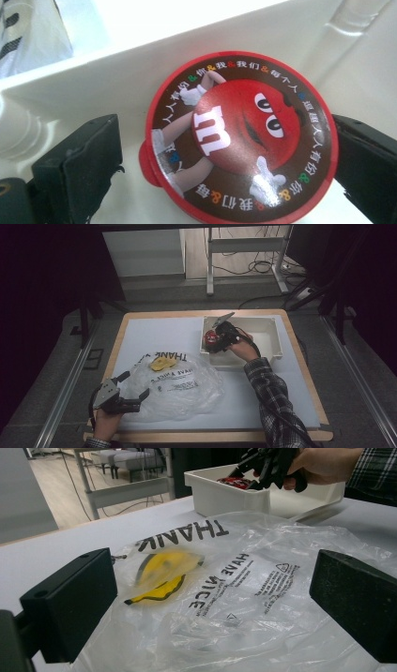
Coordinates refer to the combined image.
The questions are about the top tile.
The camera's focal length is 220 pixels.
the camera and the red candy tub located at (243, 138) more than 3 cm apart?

Yes

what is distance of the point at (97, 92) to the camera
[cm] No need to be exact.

9

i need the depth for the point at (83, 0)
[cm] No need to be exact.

21

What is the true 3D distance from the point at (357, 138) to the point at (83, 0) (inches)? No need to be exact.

9

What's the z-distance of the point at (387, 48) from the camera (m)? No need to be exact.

0.11

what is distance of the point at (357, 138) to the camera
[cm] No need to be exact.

7

